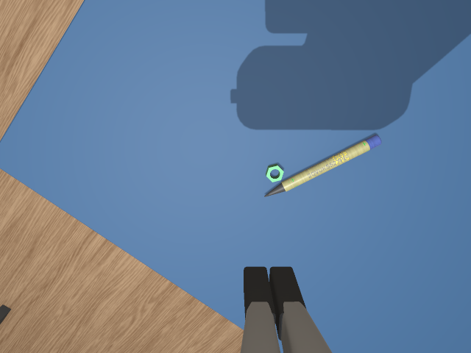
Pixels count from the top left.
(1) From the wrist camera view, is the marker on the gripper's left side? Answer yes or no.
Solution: no
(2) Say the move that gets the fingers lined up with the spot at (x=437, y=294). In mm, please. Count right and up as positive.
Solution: (+236, -169)
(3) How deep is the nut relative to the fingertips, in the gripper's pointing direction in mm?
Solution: 191
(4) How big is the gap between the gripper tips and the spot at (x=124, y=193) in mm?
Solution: 239
